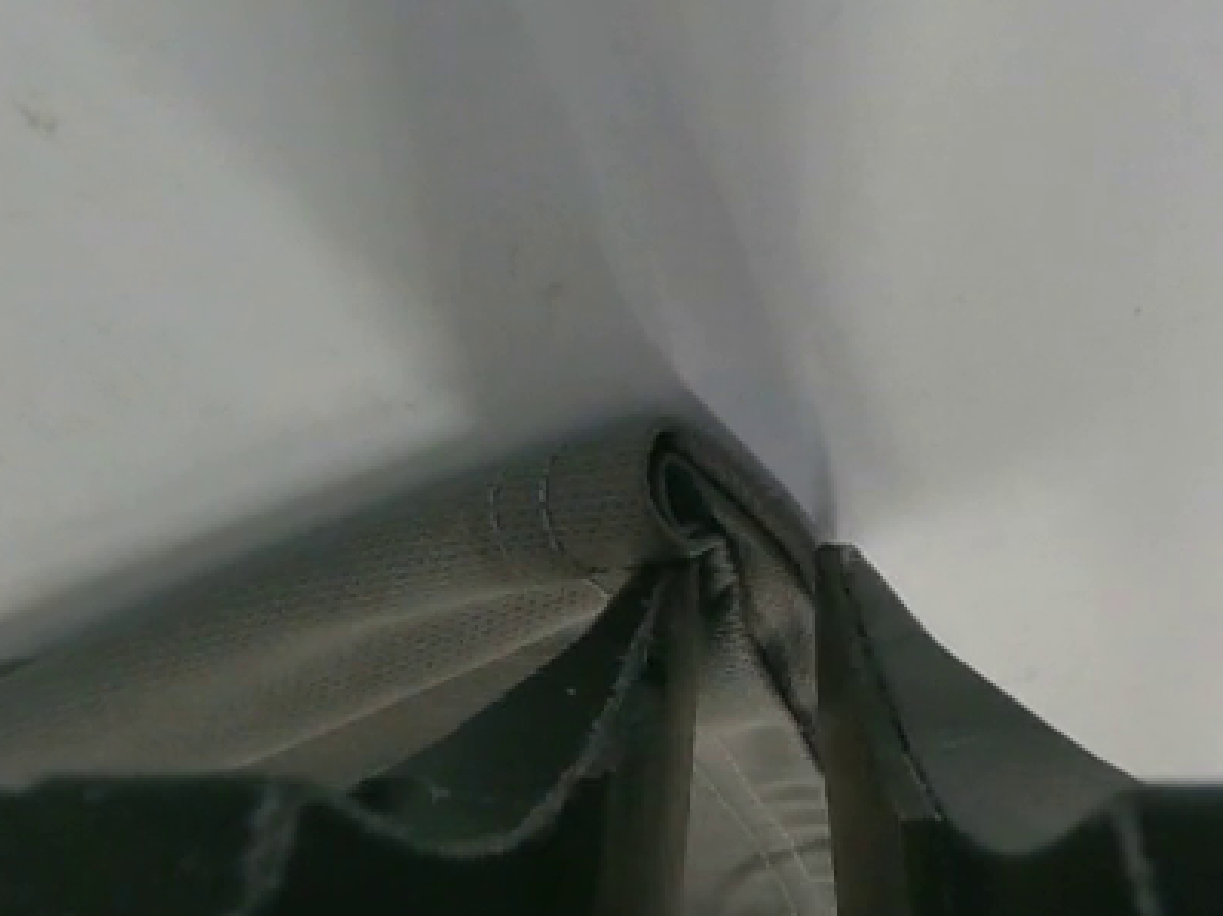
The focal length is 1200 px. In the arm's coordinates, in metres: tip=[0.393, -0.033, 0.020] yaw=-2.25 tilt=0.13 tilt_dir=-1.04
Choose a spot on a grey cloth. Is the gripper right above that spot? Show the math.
Grey cloth: pixel (354, 644)
Going straight down, the gripper lands at: (755, 561)
Gap right in the image ≈ -0.049 m
Gap up in the image ≈ -0.005 m
Image right, in the arm's axes = (cos(yaw), sin(yaw)) = (cos(-2.25), sin(-2.25)) = (-0.628, -0.778)
Image up, in the arm's axes = (-sin(yaw), cos(yaw)) = (0.778, -0.628)
Move = gap right × image right + gap up × image up = -0.049 × (-0.628, -0.778) + (-0.005) × (0.778, -0.628) = (0.027, 0.041) m
New position = tip + move = (0.393, -0.033) + (0.027, 0.041) = (0.420, 0.008) m
Length of the move = √(0.027² + 0.041²) = 0.049 m
Lined up (within 0.02 m)? 0.049 ≥ 0.02, so no
